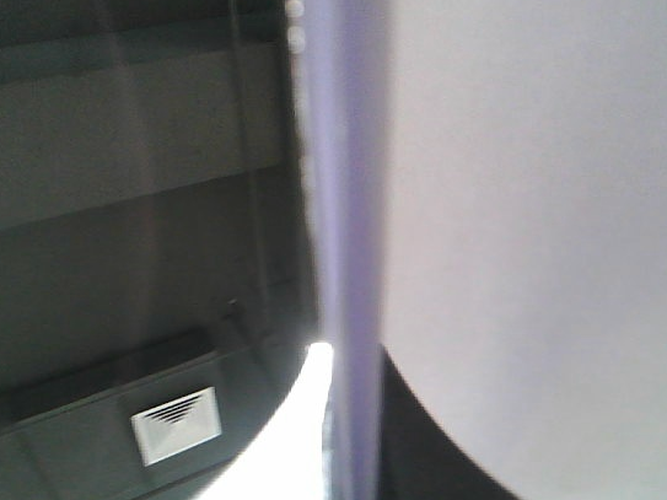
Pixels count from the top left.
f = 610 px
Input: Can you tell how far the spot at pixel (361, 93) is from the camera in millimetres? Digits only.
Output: 224
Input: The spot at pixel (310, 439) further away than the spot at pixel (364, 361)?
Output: No.
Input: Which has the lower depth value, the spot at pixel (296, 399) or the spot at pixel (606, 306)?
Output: spot at pixel (296, 399)
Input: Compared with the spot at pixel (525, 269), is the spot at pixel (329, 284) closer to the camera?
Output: Yes.
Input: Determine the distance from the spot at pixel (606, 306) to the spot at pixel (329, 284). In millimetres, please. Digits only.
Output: 378
